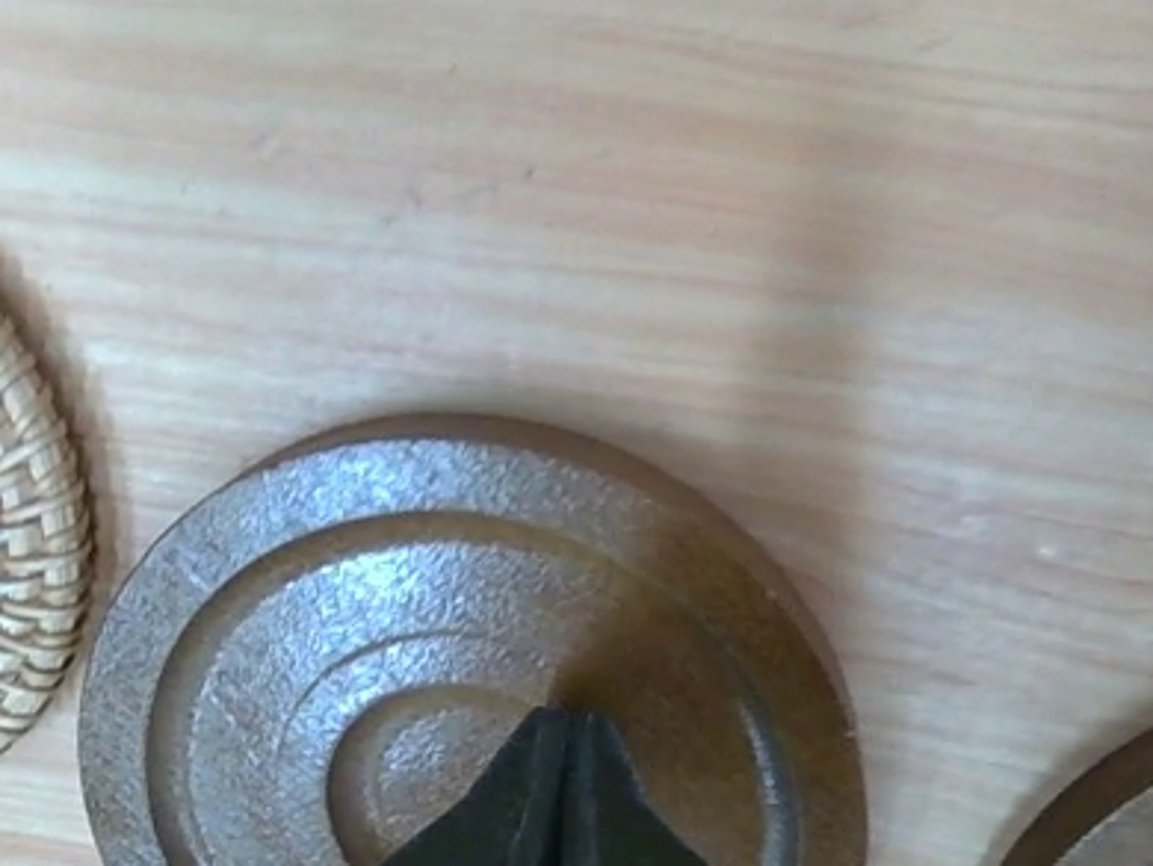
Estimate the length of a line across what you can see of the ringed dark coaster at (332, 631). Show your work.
Physical size: about 10.0 cm
Edges: (93, 671), (838, 675)
Size in pixels = sqrt((838 - 93)^2 + (675 - 671)^2) = 745 px
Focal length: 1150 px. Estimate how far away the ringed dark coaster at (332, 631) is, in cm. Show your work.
Distance = focal length * physical size / size in pixels = 1150 * 10.0 / 745 = 15.4 cm
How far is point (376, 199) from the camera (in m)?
0.139
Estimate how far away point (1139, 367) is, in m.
0.134
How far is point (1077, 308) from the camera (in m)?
0.133
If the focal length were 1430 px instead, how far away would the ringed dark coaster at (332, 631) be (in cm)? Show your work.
Distance = focal length * physical size / size in pixels = 1430 * 10.0 / 745 = 19.2 cm
